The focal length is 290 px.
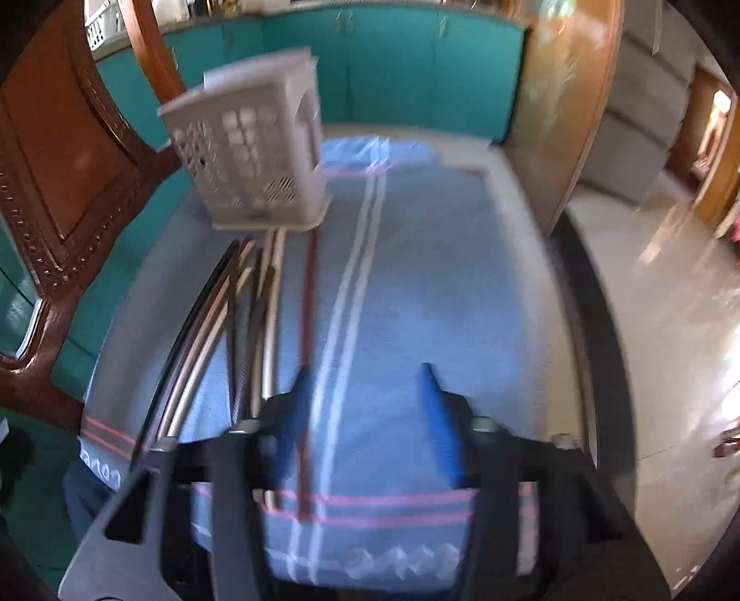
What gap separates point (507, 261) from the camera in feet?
0.691

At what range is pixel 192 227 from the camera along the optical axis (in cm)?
26.5

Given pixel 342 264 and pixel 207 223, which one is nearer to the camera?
pixel 342 264

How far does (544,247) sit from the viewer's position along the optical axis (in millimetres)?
857

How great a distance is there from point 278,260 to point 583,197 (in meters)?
1.540

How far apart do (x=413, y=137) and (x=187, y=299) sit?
1.406m

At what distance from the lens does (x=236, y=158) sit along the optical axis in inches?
7.79

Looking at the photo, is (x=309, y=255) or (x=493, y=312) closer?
(x=493, y=312)

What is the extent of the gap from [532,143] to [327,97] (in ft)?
3.331

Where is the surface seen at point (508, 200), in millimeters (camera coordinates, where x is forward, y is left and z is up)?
(1000, -577, 397)

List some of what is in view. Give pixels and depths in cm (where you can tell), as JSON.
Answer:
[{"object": "grey basket", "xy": [250, 152], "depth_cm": 19.2}, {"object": "floor", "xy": [671, 286]}]

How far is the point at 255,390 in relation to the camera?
168mm

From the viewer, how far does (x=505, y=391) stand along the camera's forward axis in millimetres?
157

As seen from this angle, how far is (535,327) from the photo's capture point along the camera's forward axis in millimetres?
180

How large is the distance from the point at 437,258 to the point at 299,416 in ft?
0.554

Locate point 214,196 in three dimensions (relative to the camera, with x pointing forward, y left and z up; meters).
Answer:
(0.235, 0.147, 0.099)

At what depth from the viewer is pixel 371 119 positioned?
50.68 inches

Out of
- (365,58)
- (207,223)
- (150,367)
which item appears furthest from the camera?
(365,58)
